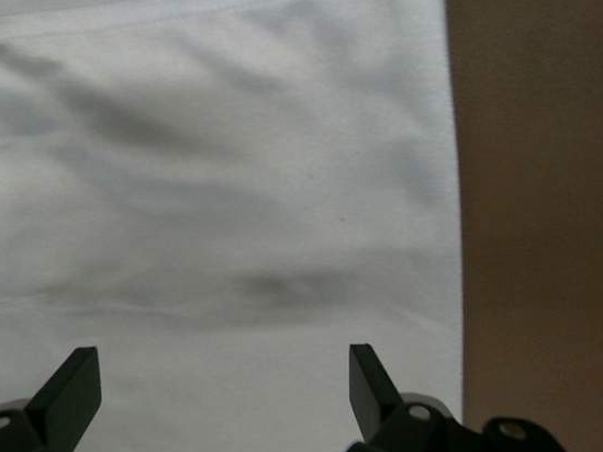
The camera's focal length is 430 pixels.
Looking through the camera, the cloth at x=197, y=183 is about 20.1 cm away.
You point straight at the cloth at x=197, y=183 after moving 1.6 cm left and 6.1 cm up.
